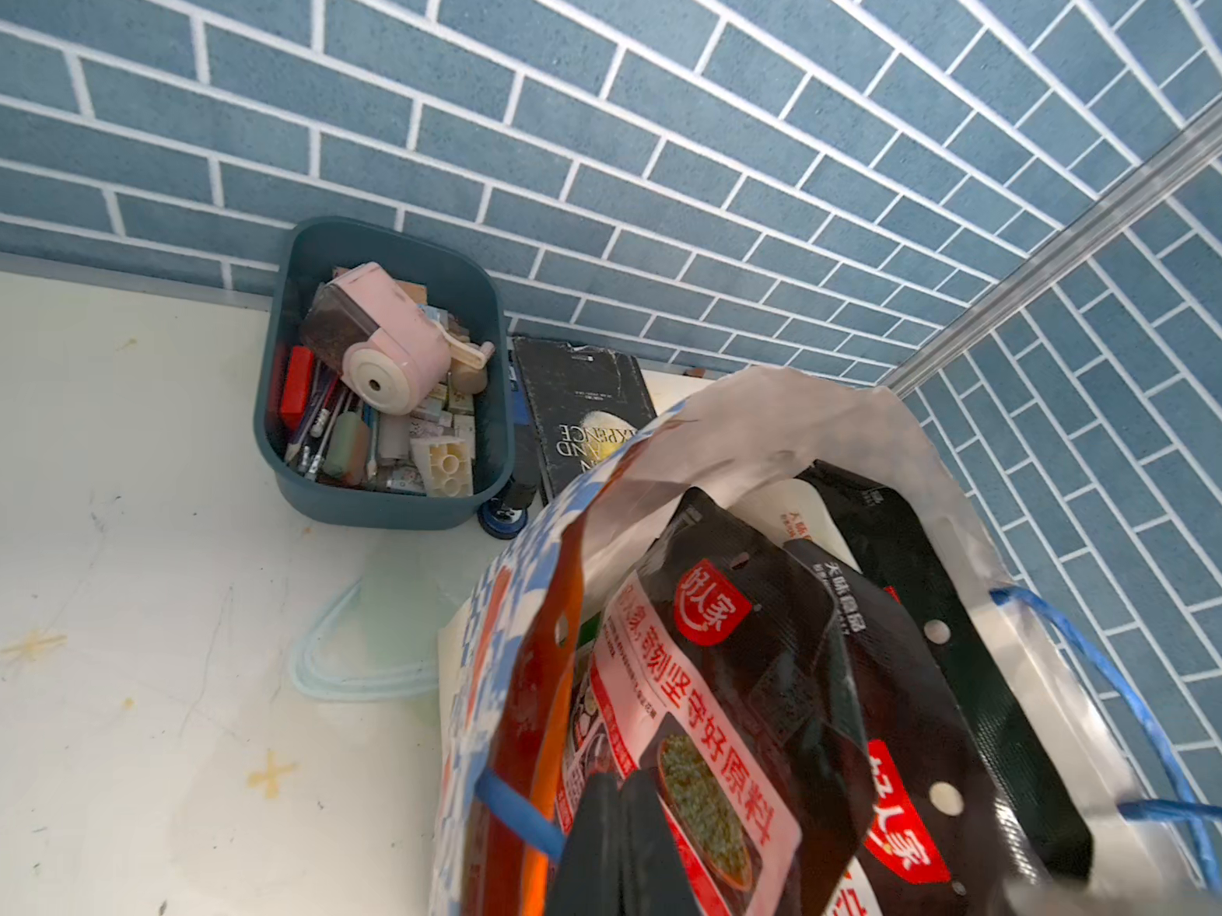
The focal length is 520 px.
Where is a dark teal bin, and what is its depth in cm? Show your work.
Pixel: (332, 240)
Edge pixels: (370, 526), (412, 237)
Size in the image = √((412 − 370)² + (526 − 237)²) = 292 px
True size ≈ 23.9 cm
Distance = focal length × true size / size in the image = 520 × 23.9 / 292 = 42.6 cm
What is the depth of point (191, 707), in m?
0.295
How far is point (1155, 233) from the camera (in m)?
0.594
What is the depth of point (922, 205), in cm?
55.7
